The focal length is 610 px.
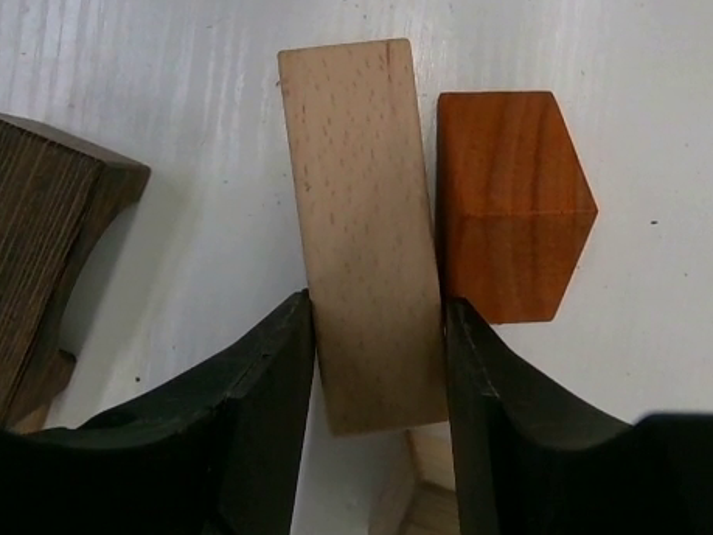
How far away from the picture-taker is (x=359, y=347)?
141mm

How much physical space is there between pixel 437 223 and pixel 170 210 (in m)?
0.07

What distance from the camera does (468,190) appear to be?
13.0 centimetres

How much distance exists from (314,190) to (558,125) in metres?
0.06

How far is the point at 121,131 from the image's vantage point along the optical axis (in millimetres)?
149

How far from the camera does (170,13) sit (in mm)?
145

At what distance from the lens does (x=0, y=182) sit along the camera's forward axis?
12.2cm

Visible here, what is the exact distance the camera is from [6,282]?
0.12 m

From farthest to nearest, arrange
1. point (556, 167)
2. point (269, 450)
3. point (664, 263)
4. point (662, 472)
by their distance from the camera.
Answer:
point (664, 263)
point (556, 167)
point (269, 450)
point (662, 472)

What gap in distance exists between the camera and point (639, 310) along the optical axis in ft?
0.51

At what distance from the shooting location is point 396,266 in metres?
0.14

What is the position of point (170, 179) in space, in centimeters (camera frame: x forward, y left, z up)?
(15.0, 4.5, 2.1)

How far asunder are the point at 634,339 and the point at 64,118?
6.04 inches

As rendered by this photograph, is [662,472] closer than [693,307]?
Yes

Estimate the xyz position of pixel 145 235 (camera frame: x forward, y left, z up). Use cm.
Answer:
(15.2, 5.1, 0.8)

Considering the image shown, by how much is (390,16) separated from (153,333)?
97 millimetres

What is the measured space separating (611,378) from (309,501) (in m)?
0.09

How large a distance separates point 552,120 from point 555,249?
0.113 ft

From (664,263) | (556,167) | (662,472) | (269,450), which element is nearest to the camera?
(662,472)

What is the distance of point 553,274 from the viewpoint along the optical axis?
136mm

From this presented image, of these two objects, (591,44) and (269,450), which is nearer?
(269,450)

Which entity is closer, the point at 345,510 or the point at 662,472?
the point at 662,472

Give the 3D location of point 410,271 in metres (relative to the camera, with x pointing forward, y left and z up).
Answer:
(0.138, -0.012, -0.001)
